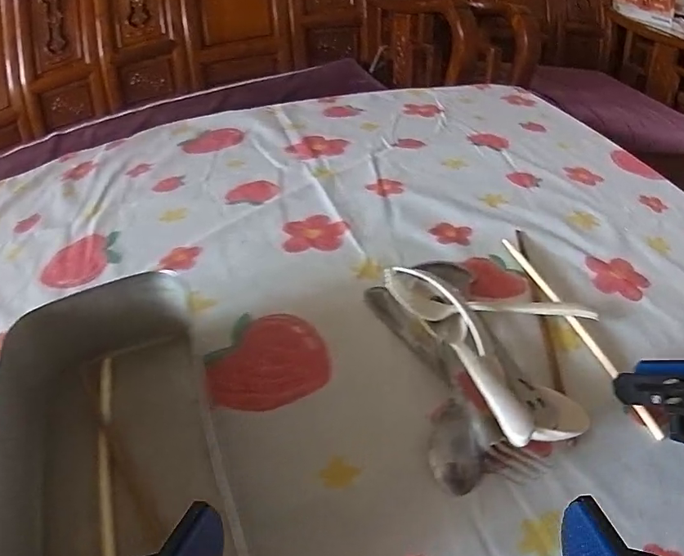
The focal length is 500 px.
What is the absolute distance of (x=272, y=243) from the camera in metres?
0.400

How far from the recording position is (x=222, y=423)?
0.863 ft

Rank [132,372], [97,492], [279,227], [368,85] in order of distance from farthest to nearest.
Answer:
[368,85]
[279,227]
[132,372]
[97,492]

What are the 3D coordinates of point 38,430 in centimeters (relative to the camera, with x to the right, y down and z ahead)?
(-18.6, 8.1, 25.3)

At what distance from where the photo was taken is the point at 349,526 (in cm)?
21.2

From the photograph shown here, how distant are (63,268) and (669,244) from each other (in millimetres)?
547

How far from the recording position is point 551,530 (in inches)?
7.92

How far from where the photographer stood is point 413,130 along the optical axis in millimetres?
587

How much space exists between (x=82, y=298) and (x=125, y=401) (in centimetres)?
6.8

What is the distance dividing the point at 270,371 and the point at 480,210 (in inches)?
9.58

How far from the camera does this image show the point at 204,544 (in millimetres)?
97

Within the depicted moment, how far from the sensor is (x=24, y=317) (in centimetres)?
26.3

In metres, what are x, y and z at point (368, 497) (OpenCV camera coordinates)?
(0.012, 0.104, 0.223)

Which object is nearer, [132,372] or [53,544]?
[53,544]

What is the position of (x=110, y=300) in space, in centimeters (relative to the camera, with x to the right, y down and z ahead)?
(-14.2, 0.9, 28.6)

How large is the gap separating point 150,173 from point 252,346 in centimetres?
31.7

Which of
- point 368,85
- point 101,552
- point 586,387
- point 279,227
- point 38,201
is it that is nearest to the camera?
point 101,552

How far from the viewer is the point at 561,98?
3.202 feet

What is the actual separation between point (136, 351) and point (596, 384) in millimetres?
291

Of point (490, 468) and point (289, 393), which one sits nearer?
point (490, 468)

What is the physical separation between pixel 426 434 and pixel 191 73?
119.7 centimetres

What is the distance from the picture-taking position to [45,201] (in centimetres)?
51.6

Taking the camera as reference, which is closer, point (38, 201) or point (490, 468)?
point (490, 468)
